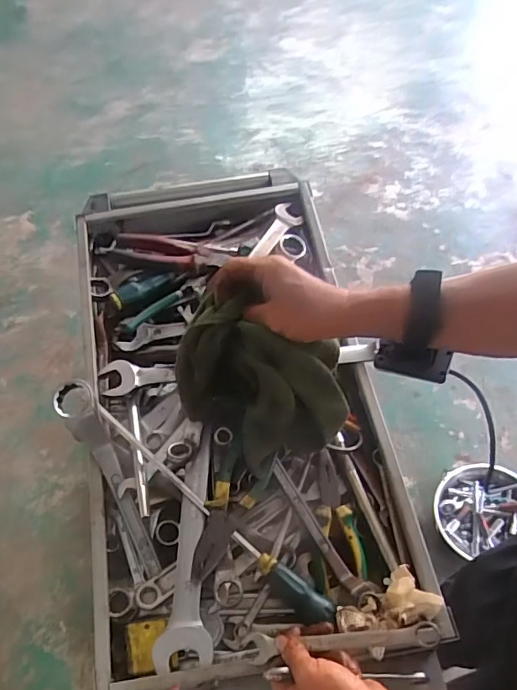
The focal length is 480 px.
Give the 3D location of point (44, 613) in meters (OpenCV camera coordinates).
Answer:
(-0.561, 0.700, 1.091)

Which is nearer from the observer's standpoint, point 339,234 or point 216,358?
point 216,358

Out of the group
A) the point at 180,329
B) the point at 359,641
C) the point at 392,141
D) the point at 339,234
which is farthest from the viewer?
the point at 392,141

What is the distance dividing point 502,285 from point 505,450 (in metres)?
1.087

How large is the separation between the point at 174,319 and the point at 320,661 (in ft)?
1.570

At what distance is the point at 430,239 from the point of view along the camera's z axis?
1.787 meters

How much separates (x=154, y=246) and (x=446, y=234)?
4.410 feet

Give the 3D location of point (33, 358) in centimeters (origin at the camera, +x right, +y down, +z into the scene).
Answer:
(-73.9, 7.2, 156.9)

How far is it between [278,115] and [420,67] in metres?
0.639

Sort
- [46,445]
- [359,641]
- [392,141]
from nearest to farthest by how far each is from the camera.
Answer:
[359,641], [46,445], [392,141]

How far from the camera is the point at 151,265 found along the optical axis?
690 mm

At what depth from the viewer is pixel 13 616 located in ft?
3.500

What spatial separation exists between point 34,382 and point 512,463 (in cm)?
146.2

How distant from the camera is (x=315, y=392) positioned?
1.549 ft

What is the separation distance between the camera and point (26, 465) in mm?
1268

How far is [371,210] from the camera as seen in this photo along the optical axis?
184.6cm

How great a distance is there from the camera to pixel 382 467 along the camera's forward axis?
0.537m

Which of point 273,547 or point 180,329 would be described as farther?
point 180,329

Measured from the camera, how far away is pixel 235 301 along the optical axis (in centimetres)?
45.8

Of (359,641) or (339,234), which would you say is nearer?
(359,641)

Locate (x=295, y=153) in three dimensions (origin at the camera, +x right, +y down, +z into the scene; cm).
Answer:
(12.7, -67.5, 210.6)

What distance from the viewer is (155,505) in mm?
523

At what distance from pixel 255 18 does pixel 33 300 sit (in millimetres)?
1708
